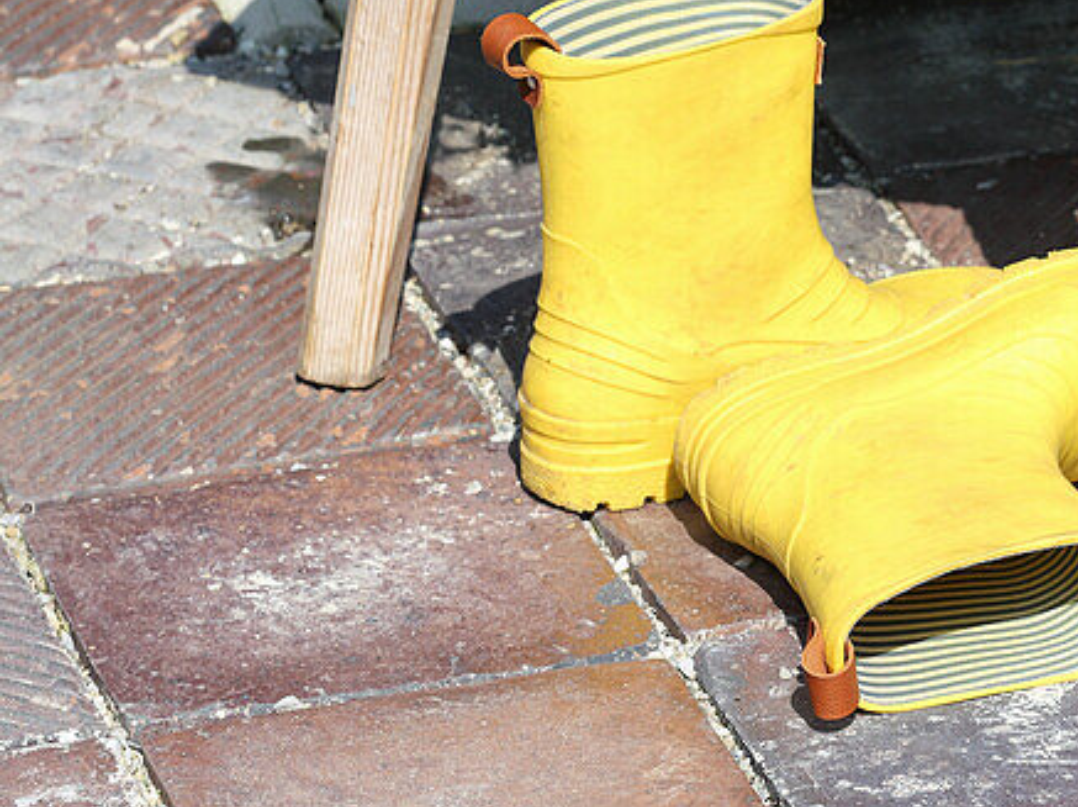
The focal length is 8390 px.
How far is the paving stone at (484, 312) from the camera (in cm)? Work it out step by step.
Edge pixels: (511, 216), (511, 411)
Physical span ≈ 7.5 cm
Apparent span = 411 - 216 = 195 px
Depth = focal length × physical span / apparent span = 8390 × 7.5 / 195 = 322.7 cm
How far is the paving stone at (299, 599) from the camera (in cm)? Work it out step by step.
Edge pixels: (70, 622), (595, 544)
Physical span ≈ 19.2 cm
Apparent span = √((595 - 70)² + (622 - 544)²) = 531 px
Depth = focal length × physical span / apparent span = 8390 × 19.2 / 531 = 303.4 cm
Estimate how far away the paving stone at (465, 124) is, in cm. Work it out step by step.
Edge pixels: (297, 92), (519, 92)
Physical span ≈ 8.8 cm
Apparent span = 519 - 297 = 222 px
Depth = focal length × physical span / apparent span = 8390 × 8.8 / 222 = 332.6 cm
